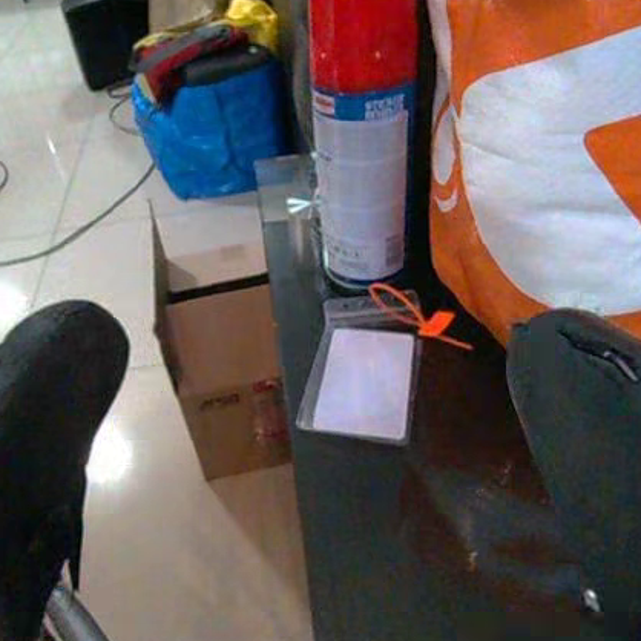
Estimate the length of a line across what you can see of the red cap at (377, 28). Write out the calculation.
Actual size: about 5.8 cm
Edges: (311, 30), (417, 27)
Apparent size = sqrt((417 - 311)^2 + (30 - 27)^2) = 106 px
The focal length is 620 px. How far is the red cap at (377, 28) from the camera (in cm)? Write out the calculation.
Distance from the camera = focal length * actual size / apparent size = 620 * 5.8 / 106 = 33.9 cm
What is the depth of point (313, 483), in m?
0.341
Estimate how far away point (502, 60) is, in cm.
25.9
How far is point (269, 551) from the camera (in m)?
0.862
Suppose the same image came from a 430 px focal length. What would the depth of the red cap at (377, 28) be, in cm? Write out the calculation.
Distance from the camera = focal length * actual size / apparent size = 430 * 5.8 / 106 = 23.5 cm
